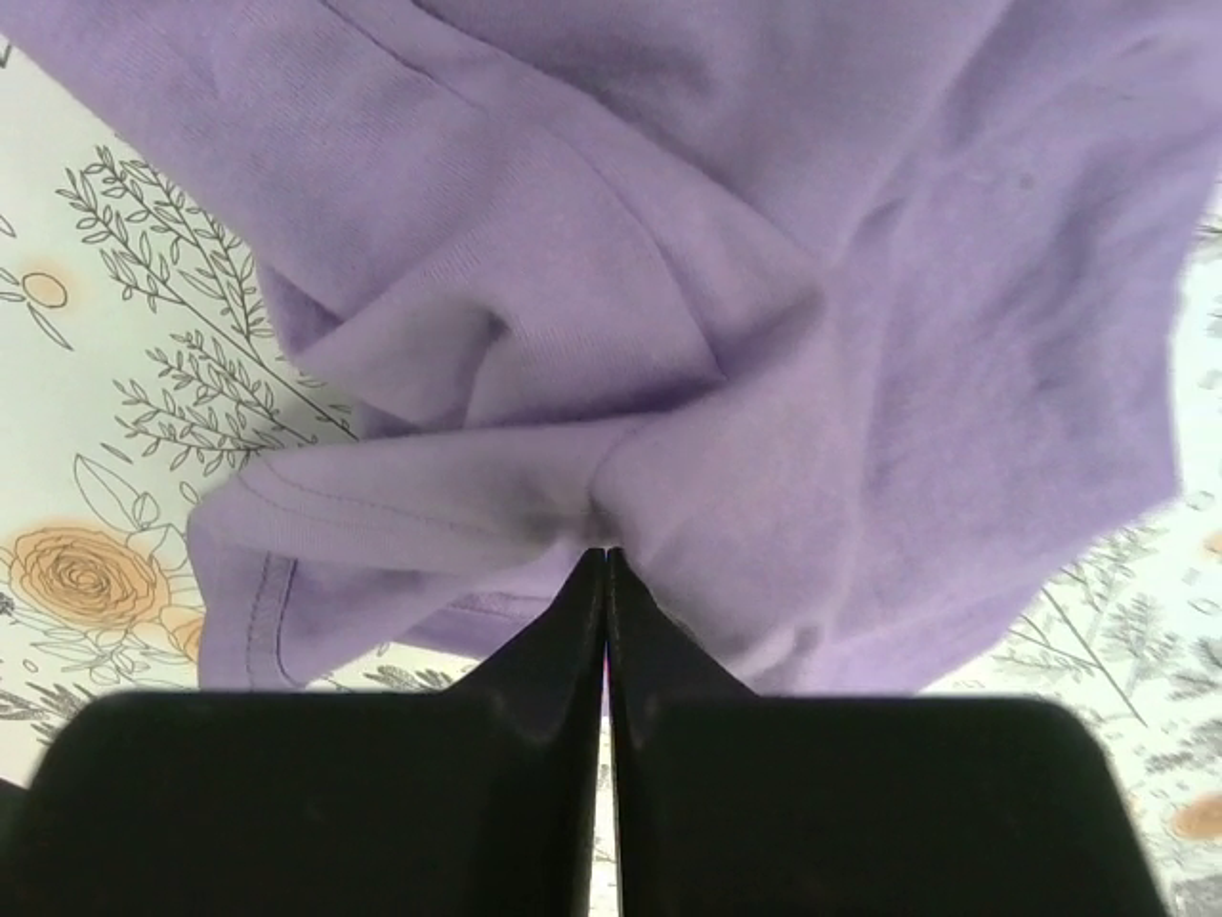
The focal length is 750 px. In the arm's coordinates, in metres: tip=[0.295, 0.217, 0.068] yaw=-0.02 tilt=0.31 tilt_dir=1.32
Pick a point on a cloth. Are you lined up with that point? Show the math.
Cloth: at (778, 300)
Going straight down, the gripper lands at: (593, 438)
Offset right in the image: about 0.025 m
Offset up in the image: about 0.058 m
Image right, in the arm's axes = (cos(yaw), sin(yaw)) = (cos(-0.02), sin(-0.02)) = (1.000, -0.020)
Image up, in the arm's axes = (-sin(yaw), cos(yaw)) = (0.020, 1.000)
Move = offset right * image right + offset up * image up = 0.025 * (1.000, -0.020) + 0.058 * (0.020, 1.000) = (0.026, 0.058) m
Goal = tip + move = (0.295, 0.217) + (0.026, 0.058) = (0.321, 0.275) m
Length of the move = sqrt(0.026^2 + 0.058^2) = 0.064 m
Lined up (within 0.02 m)? 0.064 >= 0.02, so no
